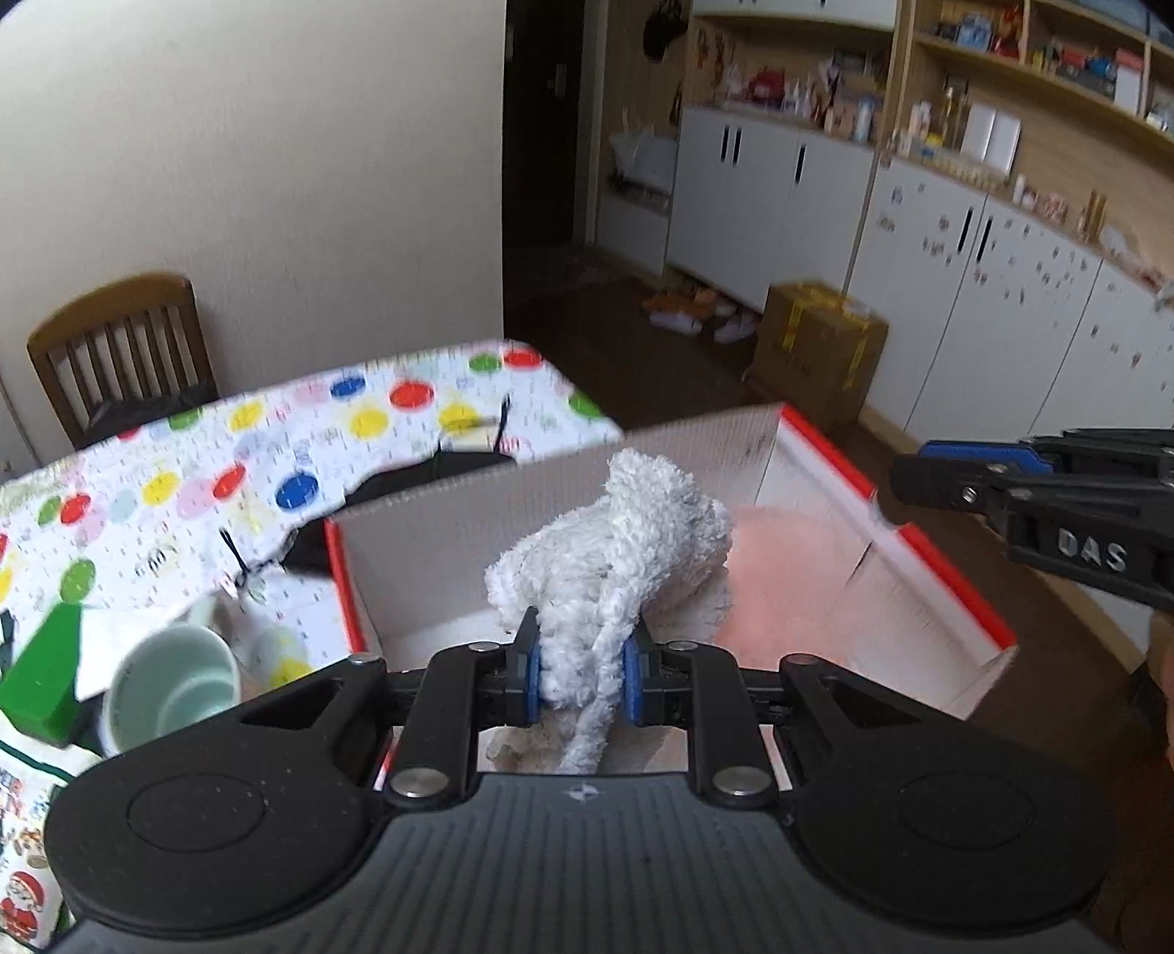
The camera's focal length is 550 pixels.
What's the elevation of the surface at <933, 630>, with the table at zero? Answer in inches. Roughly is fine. approx. 3 inches
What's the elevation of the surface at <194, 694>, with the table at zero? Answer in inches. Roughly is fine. approx. 1 inch
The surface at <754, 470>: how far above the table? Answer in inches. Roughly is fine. approx. 2 inches
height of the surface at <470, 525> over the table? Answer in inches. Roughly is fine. approx. 3 inches
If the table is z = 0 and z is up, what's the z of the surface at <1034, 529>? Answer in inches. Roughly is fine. approx. 8 inches
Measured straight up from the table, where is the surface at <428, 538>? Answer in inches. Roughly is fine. approx. 3 inches
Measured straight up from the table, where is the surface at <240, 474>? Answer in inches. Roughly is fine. approx. 0 inches
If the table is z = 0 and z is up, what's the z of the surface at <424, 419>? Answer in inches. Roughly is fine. approx. 0 inches
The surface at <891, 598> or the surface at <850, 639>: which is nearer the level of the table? the surface at <850, 639>
